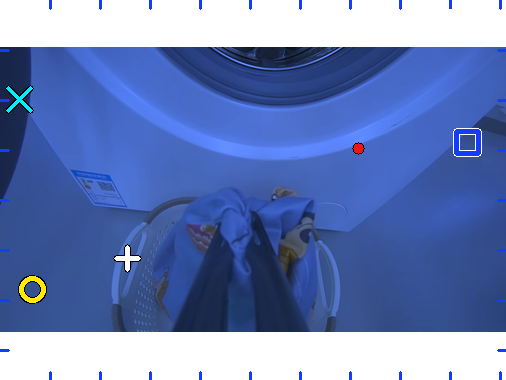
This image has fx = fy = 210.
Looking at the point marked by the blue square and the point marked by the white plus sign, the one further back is the point marked by the blue square.
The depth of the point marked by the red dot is 29.6 cm.
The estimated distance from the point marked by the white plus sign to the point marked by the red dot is 34.5 cm.
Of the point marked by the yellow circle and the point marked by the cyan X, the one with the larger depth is the point marked by the yellow circle.
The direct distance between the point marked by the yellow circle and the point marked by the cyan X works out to 35.9 cm.
